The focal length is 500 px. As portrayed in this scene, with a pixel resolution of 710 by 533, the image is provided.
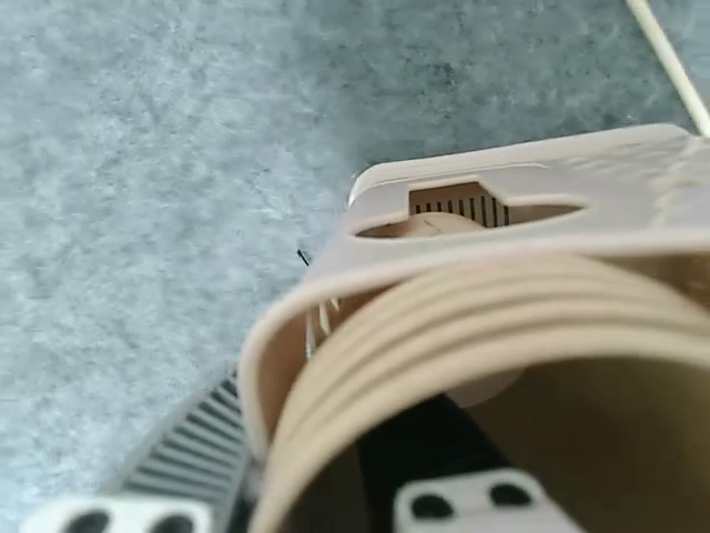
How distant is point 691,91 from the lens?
0.709 feet

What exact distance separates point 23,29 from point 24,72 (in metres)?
0.018

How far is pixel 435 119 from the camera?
219 mm

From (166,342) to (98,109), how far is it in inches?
4.49

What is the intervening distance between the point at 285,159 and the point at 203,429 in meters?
0.153

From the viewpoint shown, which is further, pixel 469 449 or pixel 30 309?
pixel 30 309

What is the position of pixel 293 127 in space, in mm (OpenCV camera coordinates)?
(-26, -61, 222)

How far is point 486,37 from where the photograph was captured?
210 millimetres

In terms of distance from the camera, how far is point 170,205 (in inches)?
9.22

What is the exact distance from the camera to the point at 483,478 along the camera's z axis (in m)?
0.079

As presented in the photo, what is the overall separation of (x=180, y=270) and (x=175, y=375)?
57 millimetres

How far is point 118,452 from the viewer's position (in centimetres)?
27.5

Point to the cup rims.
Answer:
(478, 332)

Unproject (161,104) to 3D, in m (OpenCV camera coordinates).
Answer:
(-0.084, -0.071, 0.221)

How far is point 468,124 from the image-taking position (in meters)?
0.219

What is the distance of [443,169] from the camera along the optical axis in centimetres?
22.5

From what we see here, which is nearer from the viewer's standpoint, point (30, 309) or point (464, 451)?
point (464, 451)
